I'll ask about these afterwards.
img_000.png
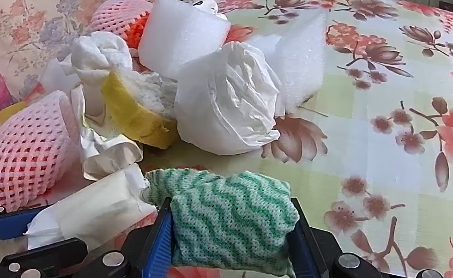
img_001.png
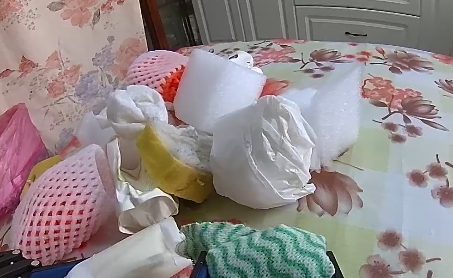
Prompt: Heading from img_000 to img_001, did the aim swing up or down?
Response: Up

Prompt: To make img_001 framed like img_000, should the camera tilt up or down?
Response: Down

